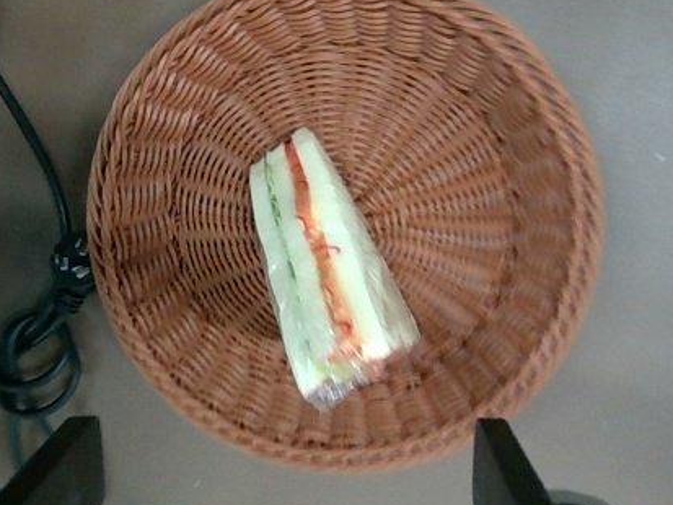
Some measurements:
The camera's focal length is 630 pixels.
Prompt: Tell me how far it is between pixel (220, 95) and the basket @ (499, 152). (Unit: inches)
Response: 6.9

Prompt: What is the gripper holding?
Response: Nothing, it's open and empty.

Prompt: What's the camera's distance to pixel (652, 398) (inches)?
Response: 16.5

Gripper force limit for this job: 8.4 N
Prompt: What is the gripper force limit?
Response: 8.4 N

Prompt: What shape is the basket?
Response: The basket is round.

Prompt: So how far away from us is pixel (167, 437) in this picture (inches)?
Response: 18.0

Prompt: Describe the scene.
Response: A wrapped sandwich with white bread and red and green filling lies in a round brown woven basket on a grey surface. A dark cable with a plug is bundled to the left of the basket. Two dark gripper fingers show at the bottom edge of the view.

